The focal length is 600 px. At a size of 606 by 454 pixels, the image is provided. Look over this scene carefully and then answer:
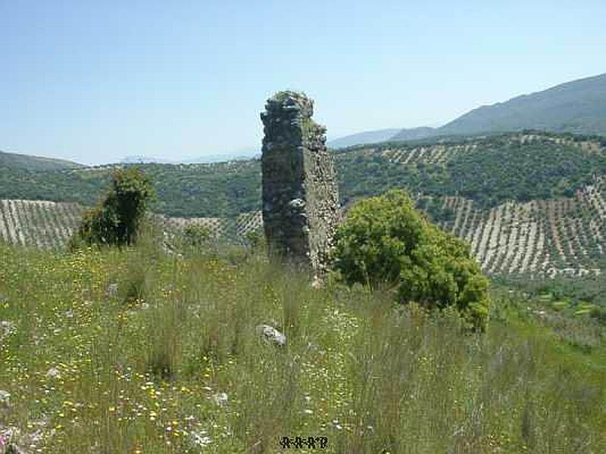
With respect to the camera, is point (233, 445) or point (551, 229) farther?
point (551, 229)

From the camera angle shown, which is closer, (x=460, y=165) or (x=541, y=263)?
(x=541, y=263)

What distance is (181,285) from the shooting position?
643 cm

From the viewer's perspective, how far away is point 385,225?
1064 cm

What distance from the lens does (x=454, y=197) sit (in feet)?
233

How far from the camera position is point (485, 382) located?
4.98 meters

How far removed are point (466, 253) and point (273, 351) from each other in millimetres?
8424

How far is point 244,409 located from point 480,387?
2.20 m

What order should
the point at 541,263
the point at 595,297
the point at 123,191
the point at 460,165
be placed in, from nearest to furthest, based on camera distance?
1. the point at 123,191
2. the point at 595,297
3. the point at 541,263
4. the point at 460,165

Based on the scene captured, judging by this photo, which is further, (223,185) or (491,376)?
(223,185)

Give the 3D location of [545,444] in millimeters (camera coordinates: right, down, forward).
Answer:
(1795, 1610, 4410)

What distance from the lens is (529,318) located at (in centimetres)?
2225

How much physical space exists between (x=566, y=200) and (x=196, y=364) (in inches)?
2767

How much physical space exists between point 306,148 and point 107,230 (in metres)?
4.88

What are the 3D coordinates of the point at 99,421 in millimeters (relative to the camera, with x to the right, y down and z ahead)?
(-1044, 1001, 3062)

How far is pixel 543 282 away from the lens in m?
45.0

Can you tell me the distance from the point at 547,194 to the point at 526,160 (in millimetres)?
10362

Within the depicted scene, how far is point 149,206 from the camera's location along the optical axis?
1407cm

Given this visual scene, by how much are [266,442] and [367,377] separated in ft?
2.81

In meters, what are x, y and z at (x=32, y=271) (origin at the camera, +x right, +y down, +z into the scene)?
(-3.37, 0.55, 7.41)

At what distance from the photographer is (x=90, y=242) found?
39.7 ft

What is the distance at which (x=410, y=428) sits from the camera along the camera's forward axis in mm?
3805

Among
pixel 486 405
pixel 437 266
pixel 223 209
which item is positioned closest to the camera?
pixel 486 405
